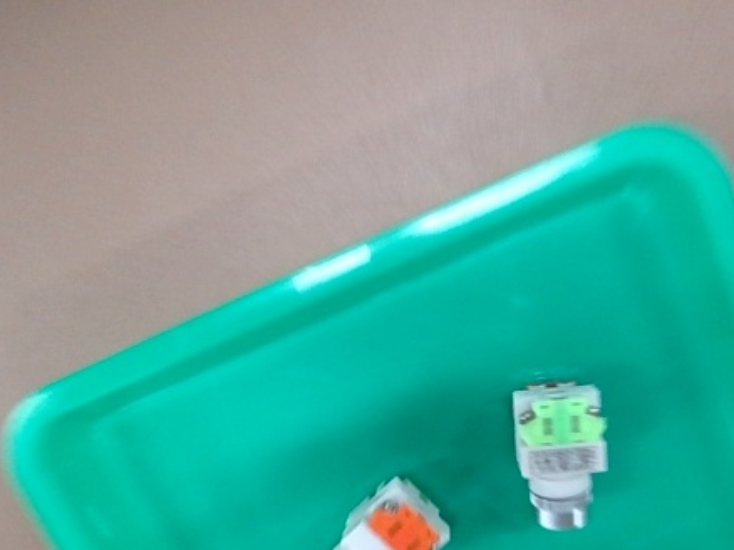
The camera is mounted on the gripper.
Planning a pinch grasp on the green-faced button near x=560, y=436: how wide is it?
The real-world width of the green-faced button near x=560, y=436 is close to 4 cm.
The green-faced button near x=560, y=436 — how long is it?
The estimated length of the green-faced button near x=560, y=436 is 6 cm.
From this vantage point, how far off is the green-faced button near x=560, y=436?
Along the camera's viewing axis, the green-faced button near x=560, y=436 is 28 cm out.
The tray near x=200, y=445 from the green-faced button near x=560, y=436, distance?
From the tray to the green-faced button near x=560, y=436 it is 17 cm.
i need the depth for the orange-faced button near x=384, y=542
The estimated depth of the orange-faced button near x=384, y=542 from the camera is 29 cm.
